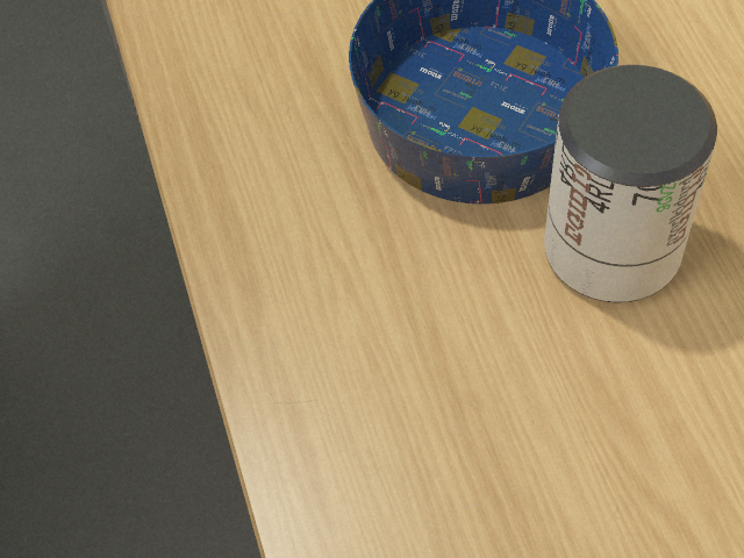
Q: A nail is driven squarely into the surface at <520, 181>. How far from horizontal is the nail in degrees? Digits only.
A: 8
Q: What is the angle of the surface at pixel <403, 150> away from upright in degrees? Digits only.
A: 8
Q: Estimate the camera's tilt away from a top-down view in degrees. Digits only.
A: 33
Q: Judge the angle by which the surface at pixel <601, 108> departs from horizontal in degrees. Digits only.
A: 0
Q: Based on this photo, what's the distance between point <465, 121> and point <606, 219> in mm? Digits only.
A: 157
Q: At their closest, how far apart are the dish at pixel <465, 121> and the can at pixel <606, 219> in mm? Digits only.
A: 8
